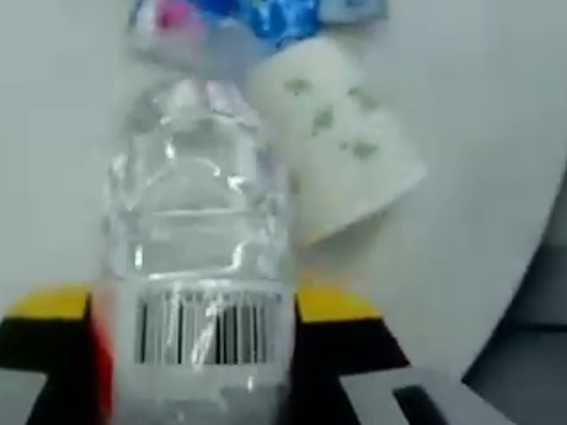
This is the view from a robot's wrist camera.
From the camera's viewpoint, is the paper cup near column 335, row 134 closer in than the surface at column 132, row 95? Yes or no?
yes
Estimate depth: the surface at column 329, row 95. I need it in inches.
6.4 in
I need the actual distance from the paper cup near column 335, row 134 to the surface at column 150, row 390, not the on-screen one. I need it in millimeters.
120 mm
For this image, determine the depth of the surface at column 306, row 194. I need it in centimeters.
15.1 cm
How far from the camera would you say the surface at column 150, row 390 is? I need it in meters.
0.072 m
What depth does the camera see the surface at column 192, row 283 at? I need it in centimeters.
8.2 cm
